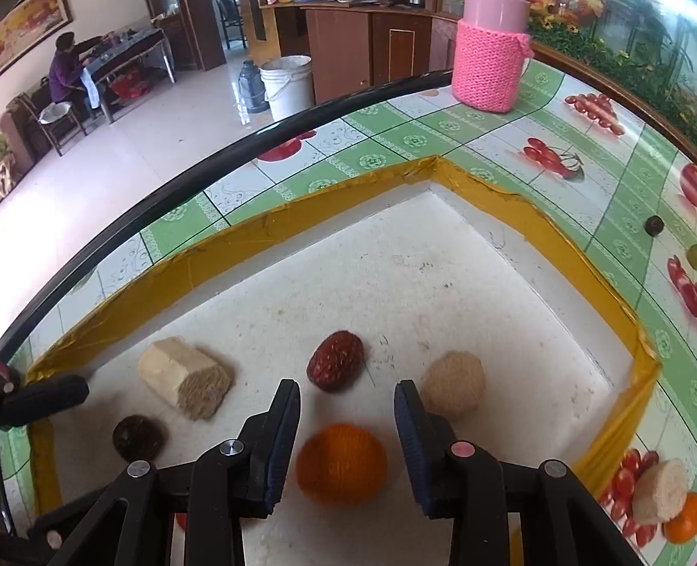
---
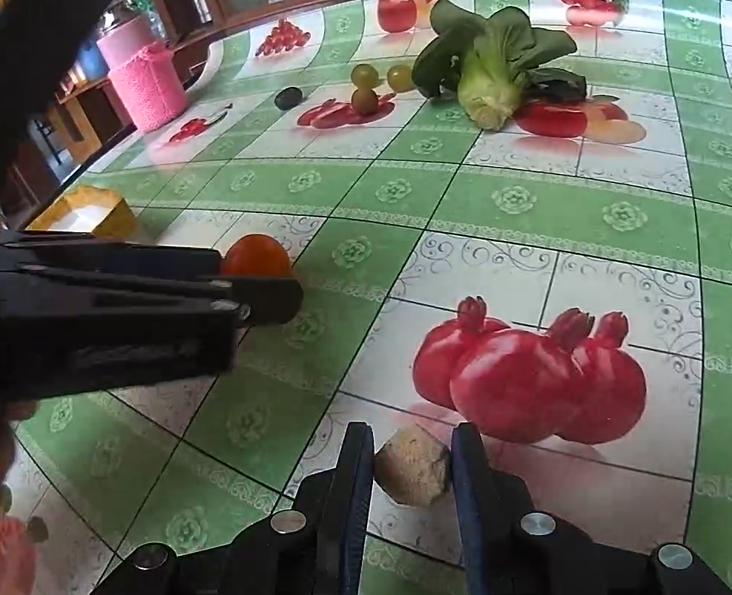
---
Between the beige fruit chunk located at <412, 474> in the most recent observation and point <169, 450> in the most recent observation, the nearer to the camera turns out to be the beige fruit chunk located at <412, 474> in the most recent observation.
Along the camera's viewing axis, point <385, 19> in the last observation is 0.450 m out.
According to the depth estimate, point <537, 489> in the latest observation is 0.128 m from the camera.
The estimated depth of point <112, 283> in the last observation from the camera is 0.112 m.
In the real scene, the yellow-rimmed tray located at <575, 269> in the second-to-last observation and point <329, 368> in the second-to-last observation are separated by 0.133 m, point to point.
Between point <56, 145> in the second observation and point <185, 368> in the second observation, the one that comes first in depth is point <185, 368> in the second observation.
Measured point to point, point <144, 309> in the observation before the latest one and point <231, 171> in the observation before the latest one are 0.140 m apart.
